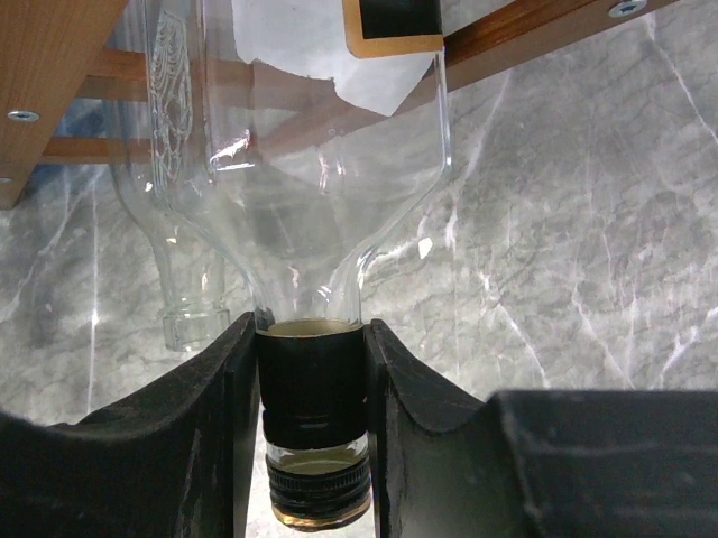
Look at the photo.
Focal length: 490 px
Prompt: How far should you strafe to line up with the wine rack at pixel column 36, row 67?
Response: left by 0.061 m

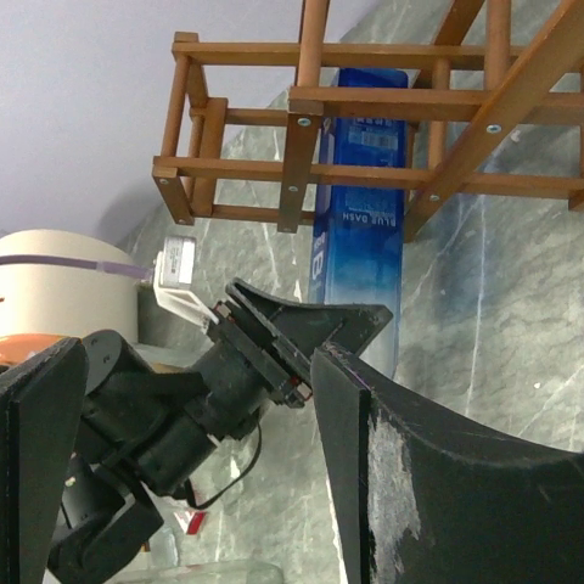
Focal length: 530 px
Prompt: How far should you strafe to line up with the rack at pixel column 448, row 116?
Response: right by 0.135 m

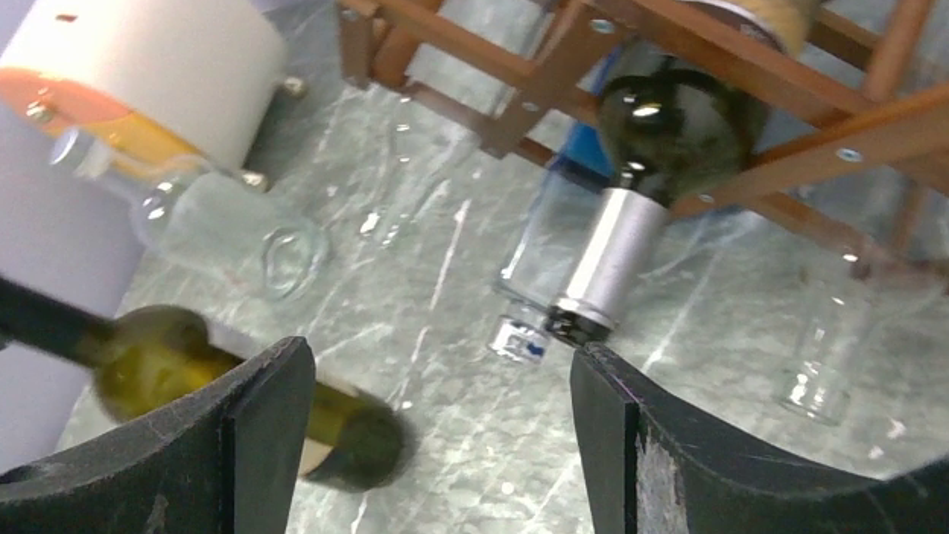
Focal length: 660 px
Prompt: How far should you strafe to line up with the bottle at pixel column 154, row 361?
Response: left by 0.154 m

